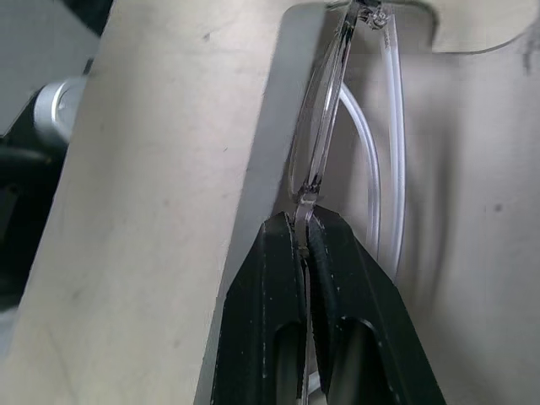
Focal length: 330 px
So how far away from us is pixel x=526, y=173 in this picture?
approx. 0.087 m
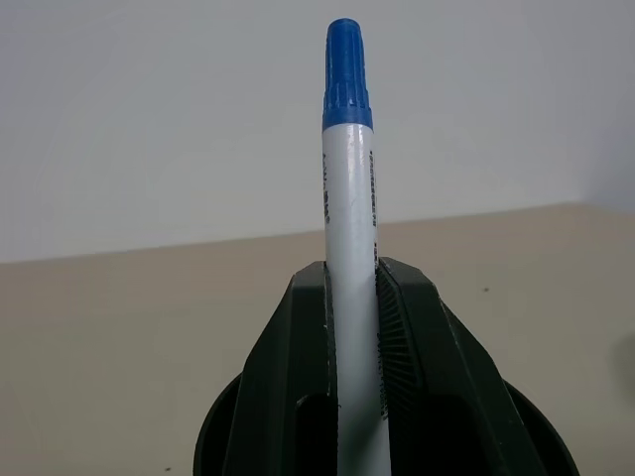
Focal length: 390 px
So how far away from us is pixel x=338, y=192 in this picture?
approx. 0.093 m
